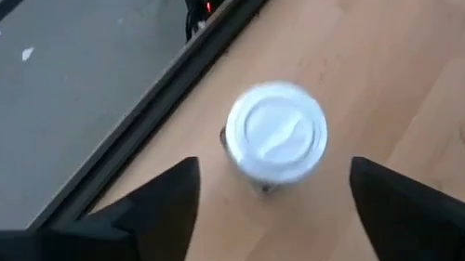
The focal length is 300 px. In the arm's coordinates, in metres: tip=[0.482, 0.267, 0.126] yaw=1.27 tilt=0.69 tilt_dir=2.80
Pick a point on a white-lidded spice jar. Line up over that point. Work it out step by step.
White-lidded spice jar: pixel (276, 132)
Spot straight below the gripper: (271, 181)
Offset right in the image ≈ 0.003 m
Offset up in the image ≈ 0.021 m
Image right, in the arm's axes = (cos(yaw), sin(yaw)) = (cos(1.27), sin(1.27)) = (0.296, 0.955)
Image up, in the arm's axes = (-sin(yaw), cos(yaw)) = (-0.955, 0.296)
Move = offset right · image right + offset up · image up = 0.003 · (0.296, 0.955) + 0.021 · (-0.955, 0.296) = (-0.019, 0.009) m
New position = tip + move = (0.482, 0.267) + (-0.019, 0.009) = (0.463, 0.276) m
Length of the move = √((-0.019)² + 0.009²) = 0.021 m
Already lined up (within 0.02 m)? 0.021 ≥ 0.02, so no
